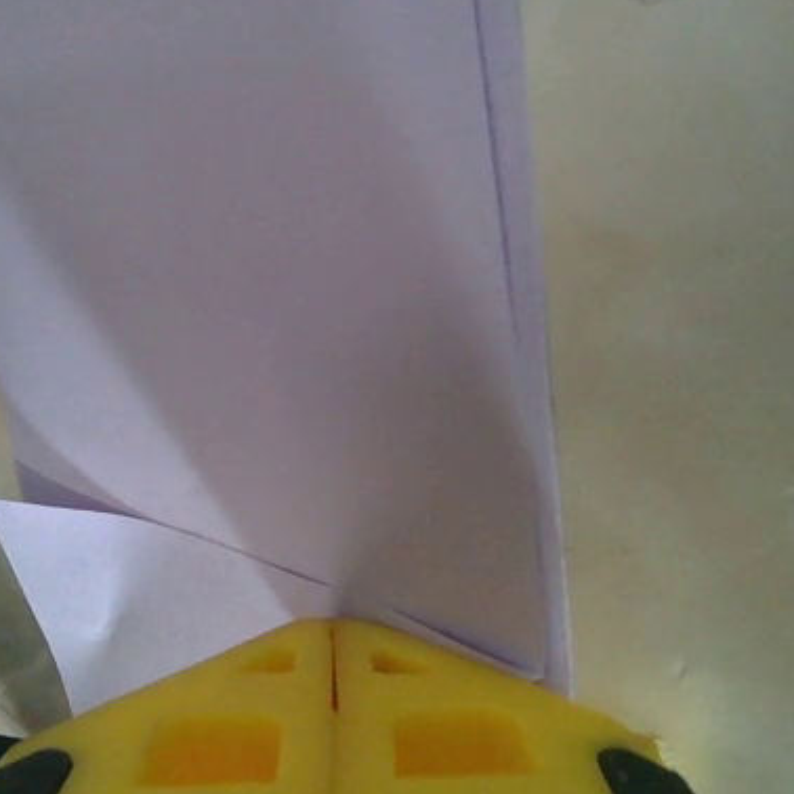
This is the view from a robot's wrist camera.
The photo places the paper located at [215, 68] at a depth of 8.0 cm.
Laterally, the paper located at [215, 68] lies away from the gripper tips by 1.1 cm to the left.
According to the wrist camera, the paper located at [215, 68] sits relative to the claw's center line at 6.2 cm up.
